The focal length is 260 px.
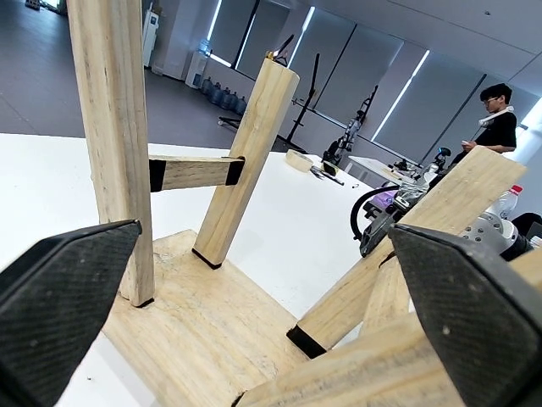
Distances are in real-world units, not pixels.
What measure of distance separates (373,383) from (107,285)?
4.02 inches

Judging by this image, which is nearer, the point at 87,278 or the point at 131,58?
the point at 87,278

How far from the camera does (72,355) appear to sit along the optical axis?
2.50 inches

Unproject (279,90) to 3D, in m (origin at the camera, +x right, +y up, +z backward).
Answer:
(0.008, 0.114, -0.231)

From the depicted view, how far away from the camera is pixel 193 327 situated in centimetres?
19.3

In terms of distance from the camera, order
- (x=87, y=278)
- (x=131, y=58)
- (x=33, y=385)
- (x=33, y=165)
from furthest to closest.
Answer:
(x=33, y=165) → (x=131, y=58) → (x=87, y=278) → (x=33, y=385)

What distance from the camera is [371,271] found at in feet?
0.686

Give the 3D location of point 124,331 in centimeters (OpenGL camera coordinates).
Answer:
(-11.4, -8.8, -19.9)

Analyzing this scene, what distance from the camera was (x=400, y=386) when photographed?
0.094 metres

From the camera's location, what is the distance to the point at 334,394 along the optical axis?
0.110m

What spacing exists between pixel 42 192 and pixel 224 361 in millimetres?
292

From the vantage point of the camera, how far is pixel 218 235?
0.930 ft

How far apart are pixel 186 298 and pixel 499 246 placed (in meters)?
0.356

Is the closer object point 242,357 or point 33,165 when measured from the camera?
point 242,357

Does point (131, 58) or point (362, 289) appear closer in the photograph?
point (131, 58)

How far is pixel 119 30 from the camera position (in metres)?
0.119

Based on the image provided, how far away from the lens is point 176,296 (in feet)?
0.773

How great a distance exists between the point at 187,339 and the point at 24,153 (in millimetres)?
354

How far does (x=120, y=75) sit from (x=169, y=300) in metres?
0.174

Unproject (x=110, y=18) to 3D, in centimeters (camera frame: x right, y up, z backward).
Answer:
(-7.3, 9.0, -11.5)

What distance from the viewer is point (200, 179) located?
21.9 cm

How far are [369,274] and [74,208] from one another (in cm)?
33.0

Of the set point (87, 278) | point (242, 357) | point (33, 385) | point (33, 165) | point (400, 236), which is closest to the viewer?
point (33, 385)
